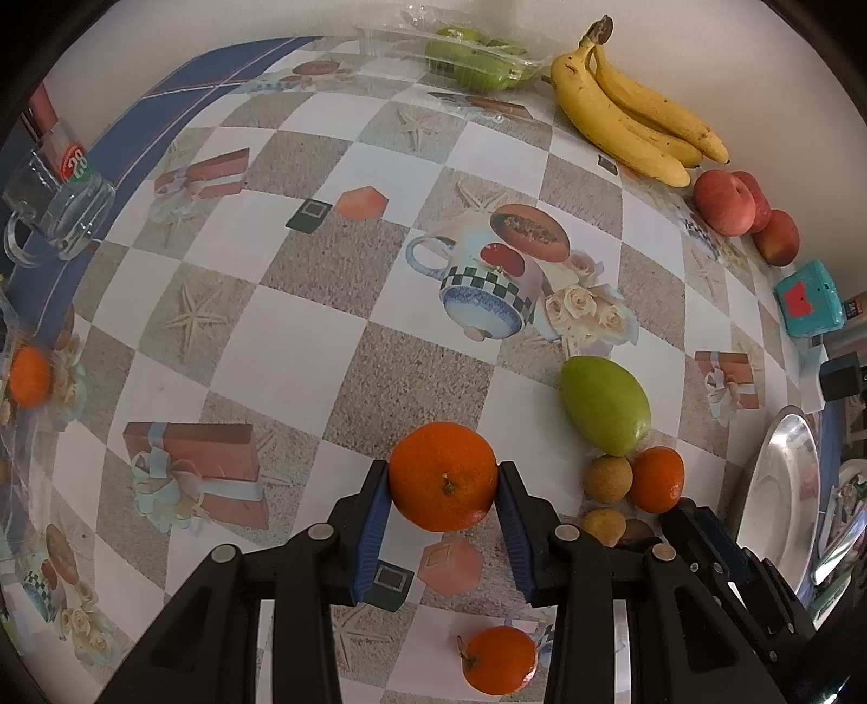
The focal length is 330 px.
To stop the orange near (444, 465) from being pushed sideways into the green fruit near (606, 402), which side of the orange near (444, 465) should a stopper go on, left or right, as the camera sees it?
right
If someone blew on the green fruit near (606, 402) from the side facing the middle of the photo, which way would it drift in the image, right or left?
right
